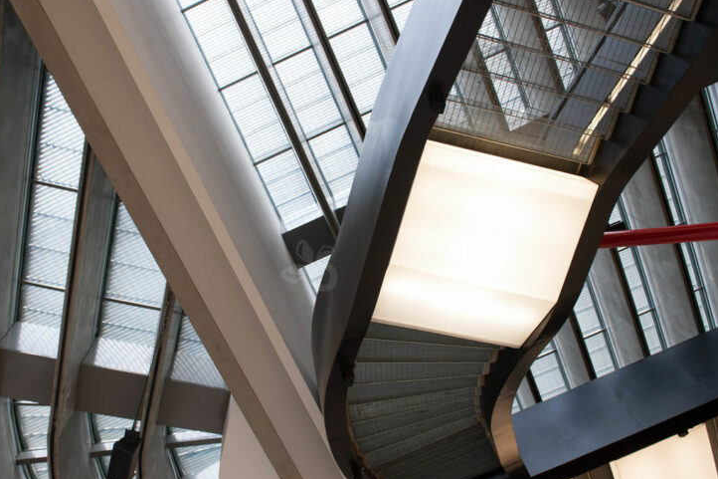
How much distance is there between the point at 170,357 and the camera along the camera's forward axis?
801 centimetres

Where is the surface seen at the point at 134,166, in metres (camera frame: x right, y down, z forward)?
(-1.53, -0.50, 4.57)

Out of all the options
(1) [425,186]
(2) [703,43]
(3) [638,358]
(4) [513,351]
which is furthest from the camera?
(3) [638,358]

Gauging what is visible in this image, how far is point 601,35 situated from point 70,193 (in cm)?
629

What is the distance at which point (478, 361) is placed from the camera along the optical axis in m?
5.27

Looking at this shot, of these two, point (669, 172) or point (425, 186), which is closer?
point (425, 186)

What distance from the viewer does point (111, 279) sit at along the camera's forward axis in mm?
8329

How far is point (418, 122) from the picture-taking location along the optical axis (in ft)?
10.6

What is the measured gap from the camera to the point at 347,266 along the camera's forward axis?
413cm

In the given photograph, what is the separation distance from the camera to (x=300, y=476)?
243 inches

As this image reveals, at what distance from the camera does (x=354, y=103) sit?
6959mm

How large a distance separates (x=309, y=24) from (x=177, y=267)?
2.96 metres

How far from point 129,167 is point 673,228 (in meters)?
3.35

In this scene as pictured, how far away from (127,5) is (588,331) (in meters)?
8.40

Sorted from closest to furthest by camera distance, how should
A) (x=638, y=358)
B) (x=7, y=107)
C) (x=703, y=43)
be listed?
(x=703, y=43) < (x=7, y=107) < (x=638, y=358)

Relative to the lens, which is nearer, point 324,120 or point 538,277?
point 538,277

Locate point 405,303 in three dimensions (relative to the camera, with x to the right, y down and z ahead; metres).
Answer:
(0.29, 0.41, 4.40)

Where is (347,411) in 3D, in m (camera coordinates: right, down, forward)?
(-0.09, 1.36, 5.34)

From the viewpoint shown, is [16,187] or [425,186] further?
[16,187]

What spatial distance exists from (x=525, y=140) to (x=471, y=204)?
45 centimetres

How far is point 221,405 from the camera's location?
25.7 feet

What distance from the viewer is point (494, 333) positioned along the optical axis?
15.3ft

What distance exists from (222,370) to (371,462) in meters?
1.60
